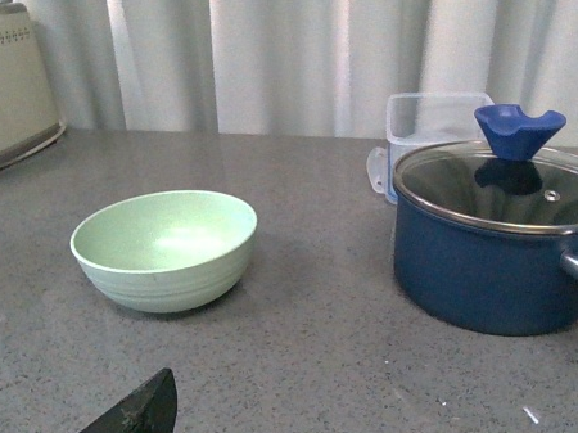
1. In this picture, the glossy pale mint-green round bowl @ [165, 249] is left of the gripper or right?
The glossy pale mint-green round bowl? left.
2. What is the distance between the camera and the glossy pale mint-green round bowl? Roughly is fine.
Maybe 437 mm.
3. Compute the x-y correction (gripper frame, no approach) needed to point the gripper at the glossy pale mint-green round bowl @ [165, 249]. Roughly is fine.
Go 154 mm left and 135 mm down.
